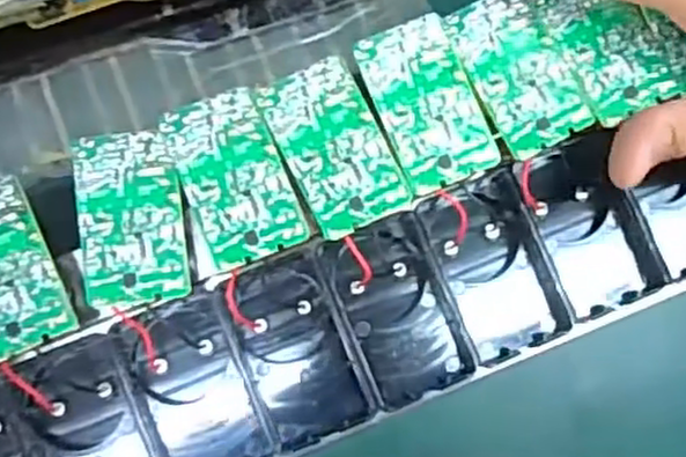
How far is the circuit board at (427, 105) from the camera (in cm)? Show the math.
Opposite edges: (392, 27), (460, 181)
Real size ≈ 6.5 cm
Size in the image = √((460 − 392)² + (181 − 27)²) = 168 px
Focal length ≈ 820 px
Depth = focal length × real size ÷ size in the image = 820 × 6.5 ÷ 168 = 31.7 cm
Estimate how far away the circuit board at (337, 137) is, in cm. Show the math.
Opposite edges: (295, 72), (371, 223)
Real size ≈ 6.5 cm
Size in the image = √((371 − 295)² + (223 − 72)²) = 169 px
Depth = focal length × real size ÷ size in the image = 820 × 6.5 ÷ 169 = 31.5 cm
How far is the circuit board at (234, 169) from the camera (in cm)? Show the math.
Opposite edges: (201, 99), (264, 257)
Real size ≈ 6.3 cm
Size in the image = √((264 − 201)² + (257 − 99)²) = 170 px
Depth = focal length × real size ÷ size in the image = 820 × 6.3 ÷ 170 = 30.4 cm
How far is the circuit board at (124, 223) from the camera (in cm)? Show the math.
Opposite edges: (120, 133), (139, 306)
Real size ≈ 6.4 cm
Size in the image = √((139 − 120)² + (306 − 133)²) = 174 px
Depth = focal length × real size ÷ size in the image = 820 × 6.4 ÷ 174 = 30.2 cm
